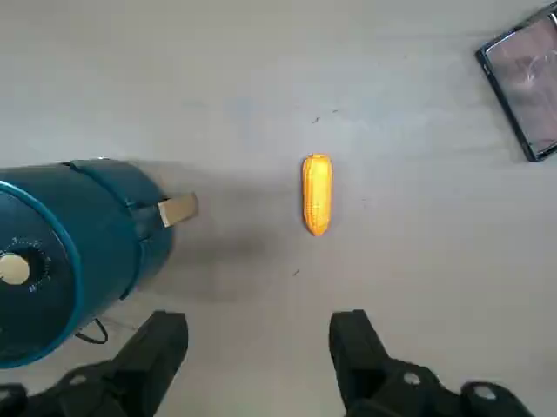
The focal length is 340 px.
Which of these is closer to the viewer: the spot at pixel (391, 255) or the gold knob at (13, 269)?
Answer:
the gold knob at (13, 269)
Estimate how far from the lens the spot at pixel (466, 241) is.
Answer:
about 59.1 centimetres
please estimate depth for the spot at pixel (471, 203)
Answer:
about 58.0 centimetres
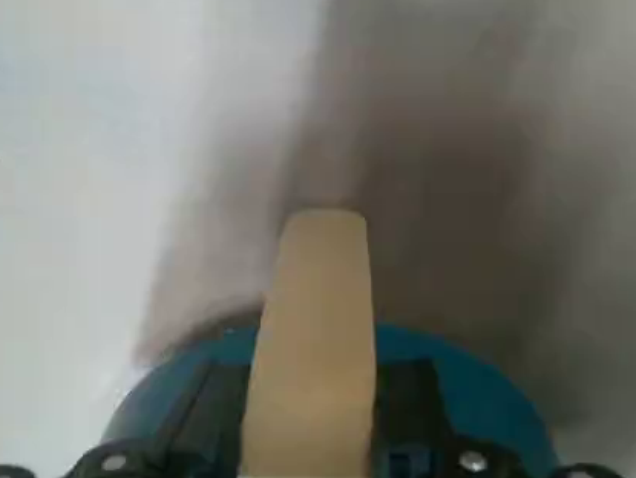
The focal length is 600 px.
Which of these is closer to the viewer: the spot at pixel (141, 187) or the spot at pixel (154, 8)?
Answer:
the spot at pixel (154, 8)
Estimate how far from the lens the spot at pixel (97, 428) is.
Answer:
about 32.4 centimetres
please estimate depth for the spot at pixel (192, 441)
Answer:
about 11.1 centimetres
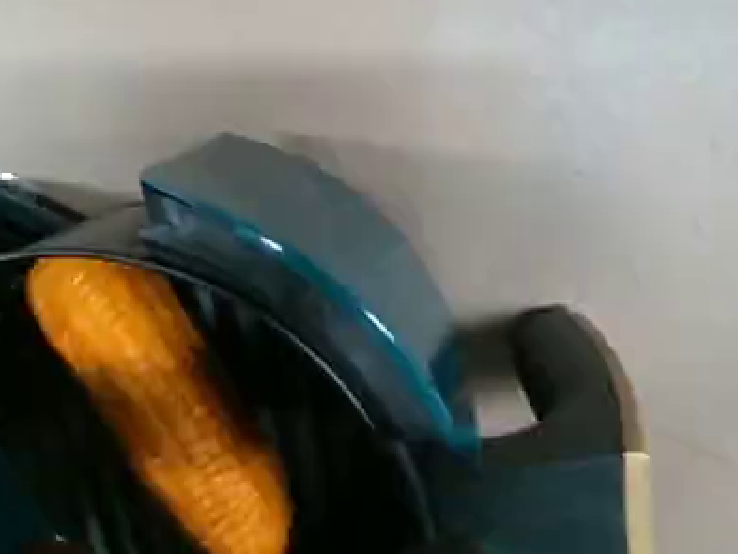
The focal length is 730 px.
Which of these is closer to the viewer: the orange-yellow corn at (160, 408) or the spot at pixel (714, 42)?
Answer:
the orange-yellow corn at (160, 408)
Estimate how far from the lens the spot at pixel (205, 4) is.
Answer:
about 27.4 centimetres
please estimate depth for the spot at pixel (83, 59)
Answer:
about 28.3 centimetres
